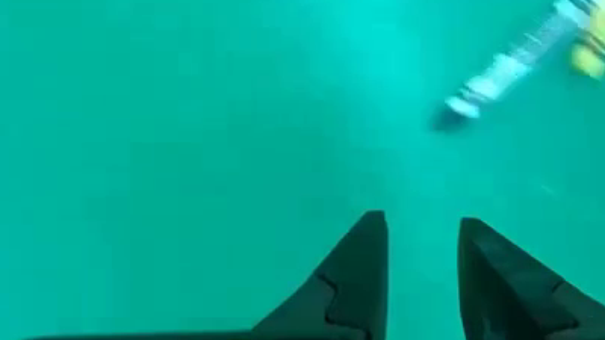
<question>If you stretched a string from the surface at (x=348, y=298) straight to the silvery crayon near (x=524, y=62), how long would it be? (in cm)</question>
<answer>~14.3cm</answer>
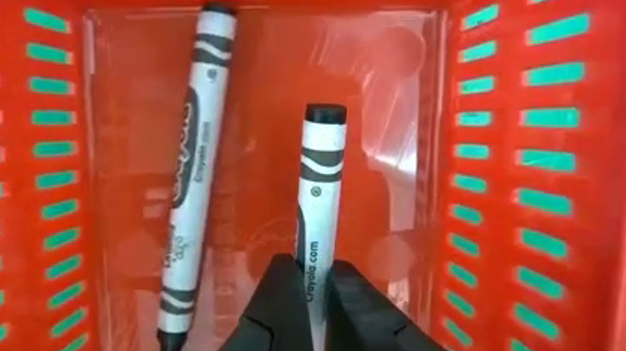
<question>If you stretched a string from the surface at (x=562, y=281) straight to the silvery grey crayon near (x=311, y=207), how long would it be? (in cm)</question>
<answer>~4.5cm</answer>
